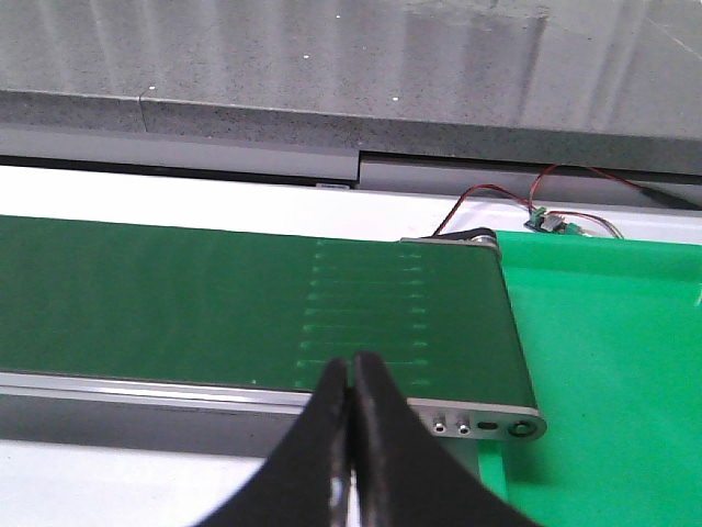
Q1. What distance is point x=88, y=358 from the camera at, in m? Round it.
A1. Around 0.32 metres.

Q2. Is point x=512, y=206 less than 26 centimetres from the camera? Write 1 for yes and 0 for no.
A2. 0

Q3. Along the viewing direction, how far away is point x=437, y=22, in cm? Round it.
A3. Around 75 centimetres.

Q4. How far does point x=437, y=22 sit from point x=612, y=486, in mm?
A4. Around 629 millimetres.

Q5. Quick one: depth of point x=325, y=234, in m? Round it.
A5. Around 0.52 metres.

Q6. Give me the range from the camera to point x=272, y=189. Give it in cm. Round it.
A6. Around 57 centimetres.

